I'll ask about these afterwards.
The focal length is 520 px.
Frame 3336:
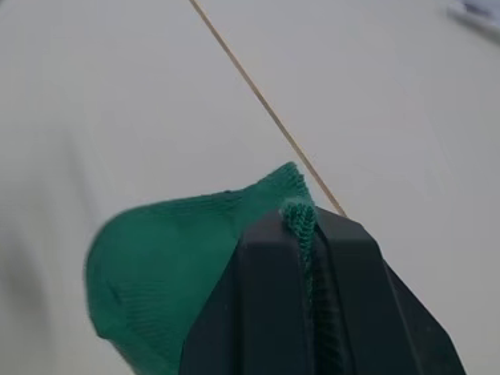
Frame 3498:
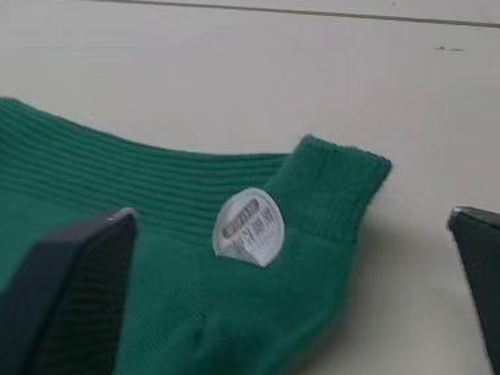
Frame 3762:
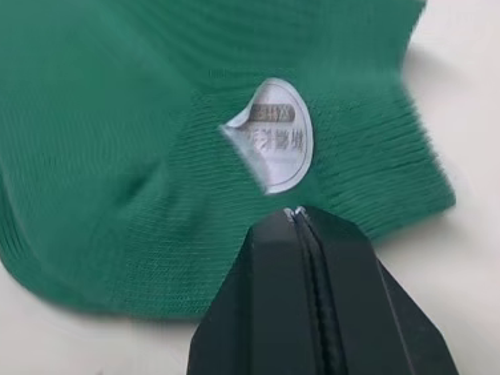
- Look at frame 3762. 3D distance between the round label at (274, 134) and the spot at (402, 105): 0.028 m
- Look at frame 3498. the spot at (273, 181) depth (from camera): 0.145 m
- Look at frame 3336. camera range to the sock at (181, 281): 0.117 m
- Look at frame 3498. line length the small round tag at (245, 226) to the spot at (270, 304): 0.022 m
